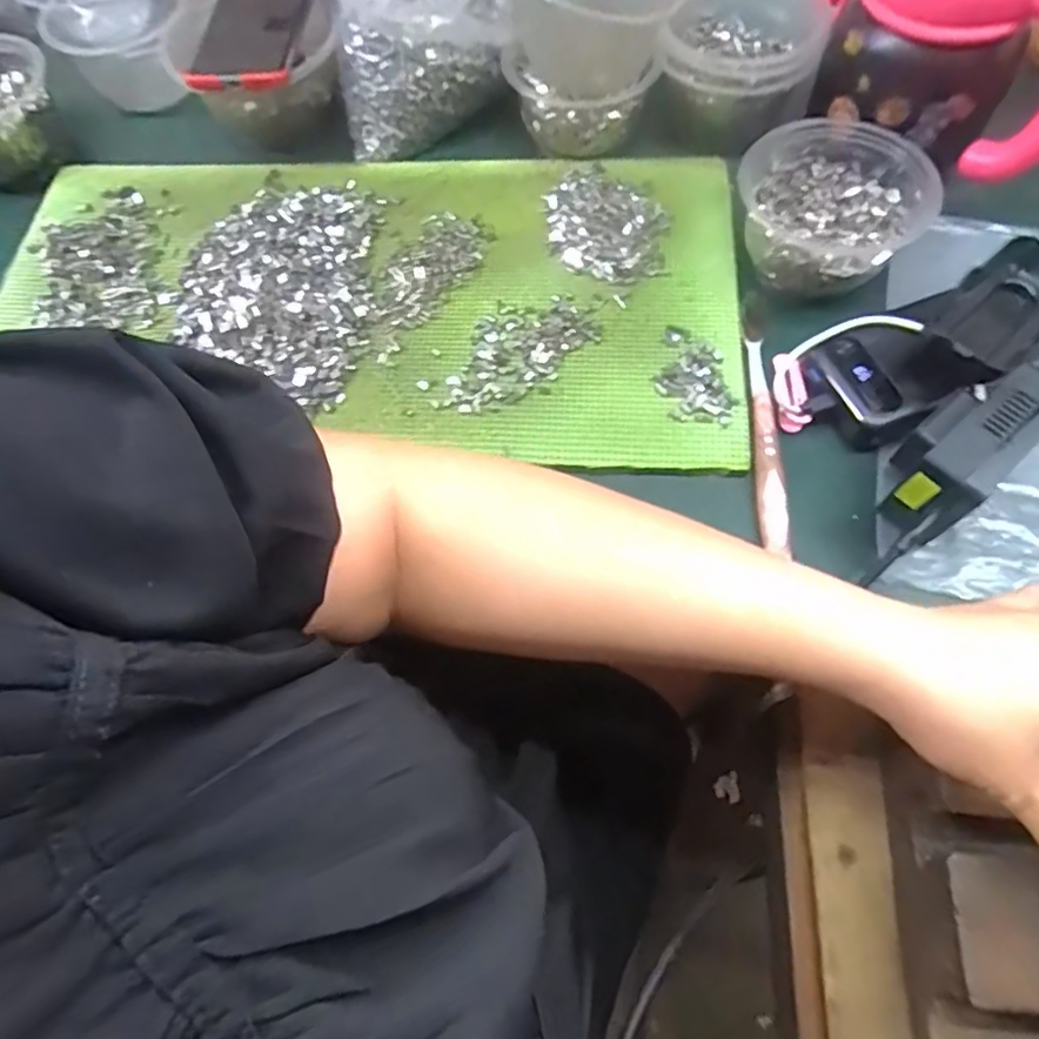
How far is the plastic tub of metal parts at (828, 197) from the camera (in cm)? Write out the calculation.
Endpoints: (739, 197), (942, 197)
Real size ≈ 13.2 cm
Size in pixels = 942 - 739 = 203 px
Focal length ≈ 660 px
Depth = focal length × real size / size in pixels = 660 × 13.2 / 203 = 42.9 cm
